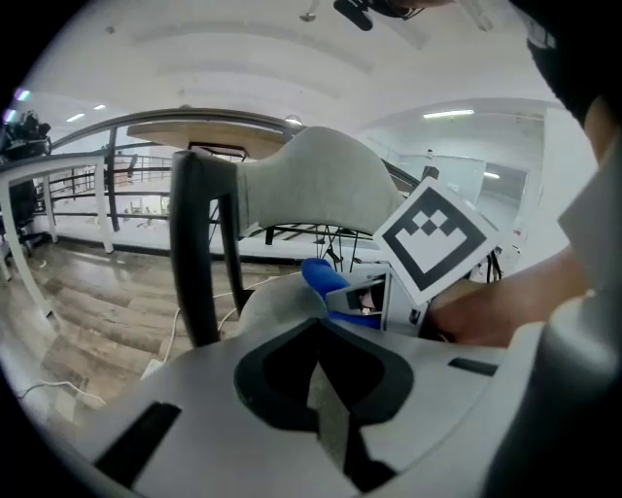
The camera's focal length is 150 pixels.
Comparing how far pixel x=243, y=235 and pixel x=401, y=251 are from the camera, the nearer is pixel x=401, y=251.
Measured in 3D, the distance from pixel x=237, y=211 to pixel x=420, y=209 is 20.5 cm.
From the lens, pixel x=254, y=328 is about 17.2 cm away.
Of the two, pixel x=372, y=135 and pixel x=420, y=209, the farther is pixel x=372, y=135.
